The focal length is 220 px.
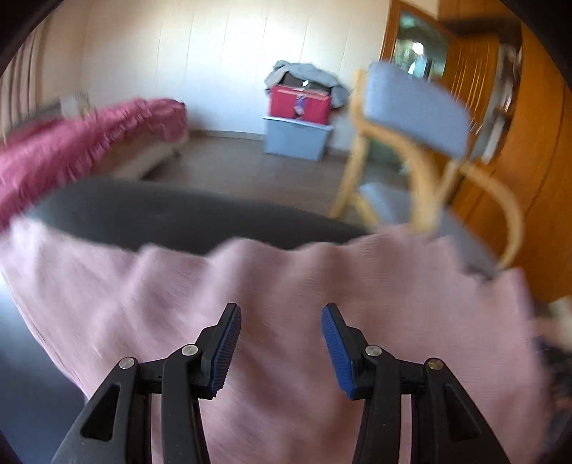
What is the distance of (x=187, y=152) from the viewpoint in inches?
48.60

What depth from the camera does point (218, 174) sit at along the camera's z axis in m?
1.116

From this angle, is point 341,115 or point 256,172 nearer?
point 256,172

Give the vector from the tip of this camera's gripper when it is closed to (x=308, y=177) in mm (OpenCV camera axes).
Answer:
(154, -454, 1134)

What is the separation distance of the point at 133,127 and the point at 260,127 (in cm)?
110.0

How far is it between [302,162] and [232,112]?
76.2 centimetres

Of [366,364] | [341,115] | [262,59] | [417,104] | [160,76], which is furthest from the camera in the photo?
[341,115]

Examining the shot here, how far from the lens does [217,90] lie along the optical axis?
1333 millimetres

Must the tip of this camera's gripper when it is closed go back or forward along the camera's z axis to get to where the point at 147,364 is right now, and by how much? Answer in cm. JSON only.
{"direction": "back", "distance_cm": 6.6}

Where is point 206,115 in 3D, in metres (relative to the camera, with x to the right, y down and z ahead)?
(-0.616, -1.072, 1.471)

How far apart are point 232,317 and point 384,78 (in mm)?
613

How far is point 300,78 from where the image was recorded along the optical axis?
4.215 feet

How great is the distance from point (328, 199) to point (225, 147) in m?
0.785

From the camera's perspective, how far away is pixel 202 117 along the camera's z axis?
1.471m

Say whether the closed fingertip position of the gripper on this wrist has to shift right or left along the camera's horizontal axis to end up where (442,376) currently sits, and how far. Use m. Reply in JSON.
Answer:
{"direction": "right", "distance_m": 0.060}

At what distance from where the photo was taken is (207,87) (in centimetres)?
128.7

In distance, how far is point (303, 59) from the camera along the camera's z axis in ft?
3.868

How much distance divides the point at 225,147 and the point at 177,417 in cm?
154.2

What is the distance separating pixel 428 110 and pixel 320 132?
3.656 ft

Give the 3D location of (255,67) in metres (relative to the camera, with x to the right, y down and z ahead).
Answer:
(-0.211, -1.387, 1.261)

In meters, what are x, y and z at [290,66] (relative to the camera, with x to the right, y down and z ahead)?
(0.061, -1.341, 1.216)

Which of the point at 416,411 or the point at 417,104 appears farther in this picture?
the point at 417,104

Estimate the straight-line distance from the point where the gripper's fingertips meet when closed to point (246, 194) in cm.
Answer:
97.4

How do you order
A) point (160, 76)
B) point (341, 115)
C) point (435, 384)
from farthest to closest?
1. point (341, 115)
2. point (160, 76)
3. point (435, 384)

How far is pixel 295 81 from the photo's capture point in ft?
4.304

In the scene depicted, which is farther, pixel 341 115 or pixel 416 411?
pixel 341 115

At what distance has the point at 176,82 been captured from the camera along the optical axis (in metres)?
1.118
